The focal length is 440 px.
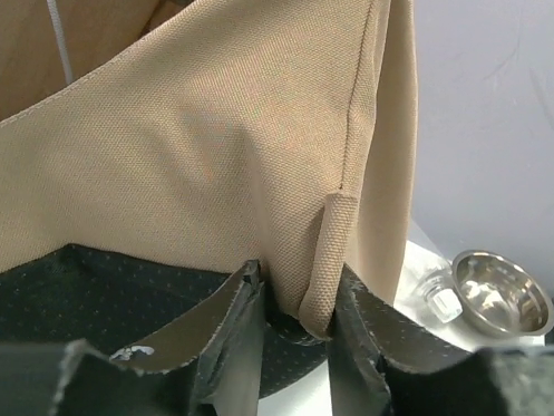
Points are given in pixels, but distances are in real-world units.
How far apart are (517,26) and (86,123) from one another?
51.2cm

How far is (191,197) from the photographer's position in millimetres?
162

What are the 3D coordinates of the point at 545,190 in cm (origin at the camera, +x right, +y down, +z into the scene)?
(36.4, -2.4, 57.0)

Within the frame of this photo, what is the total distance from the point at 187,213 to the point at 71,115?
0.175ft

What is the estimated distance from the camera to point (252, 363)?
0.111m

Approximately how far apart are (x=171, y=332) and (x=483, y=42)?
1.821 feet

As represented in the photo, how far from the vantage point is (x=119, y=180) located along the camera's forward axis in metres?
0.166

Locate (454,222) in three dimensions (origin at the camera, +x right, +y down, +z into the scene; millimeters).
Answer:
(271, 22, 653)

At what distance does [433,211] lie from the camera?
66.0 centimetres

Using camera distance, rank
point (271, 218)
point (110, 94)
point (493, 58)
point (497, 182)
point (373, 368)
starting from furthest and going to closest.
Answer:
point (497, 182) > point (493, 58) > point (110, 94) > point (271, 218) > point (373, 368)

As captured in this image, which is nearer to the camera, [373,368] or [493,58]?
[373,368]

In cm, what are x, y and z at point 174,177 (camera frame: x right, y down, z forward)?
(-3.7, -1.1, 16.1)

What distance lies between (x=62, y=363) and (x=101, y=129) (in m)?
0.141

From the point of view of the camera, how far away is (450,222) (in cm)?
65.6

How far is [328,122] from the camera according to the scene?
0.472 feet

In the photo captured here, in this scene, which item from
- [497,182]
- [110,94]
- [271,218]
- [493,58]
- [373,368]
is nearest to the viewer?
[373,368]

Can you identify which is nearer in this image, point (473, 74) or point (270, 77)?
point (270, 77)

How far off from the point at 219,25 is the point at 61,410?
0.453 feet

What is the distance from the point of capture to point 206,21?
146 millimetres

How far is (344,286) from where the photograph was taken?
114 millimetres

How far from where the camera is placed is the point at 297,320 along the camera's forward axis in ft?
0.434

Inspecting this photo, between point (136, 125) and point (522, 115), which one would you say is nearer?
point (136, 125)
